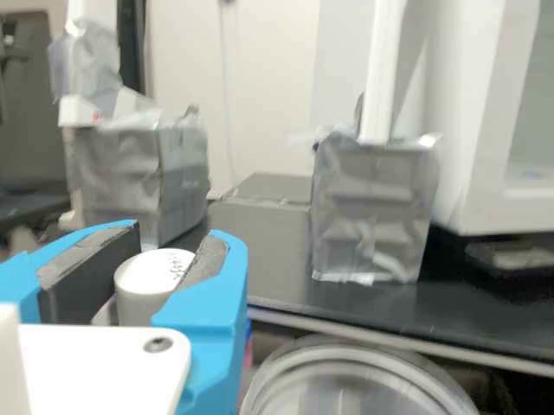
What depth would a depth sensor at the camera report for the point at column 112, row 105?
36.5 cm
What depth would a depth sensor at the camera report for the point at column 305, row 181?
75.6 cm
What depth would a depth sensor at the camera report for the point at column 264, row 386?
17.1 cm
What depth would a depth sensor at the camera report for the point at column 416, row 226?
29.7 cm
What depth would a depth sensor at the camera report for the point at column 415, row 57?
35.0 cm
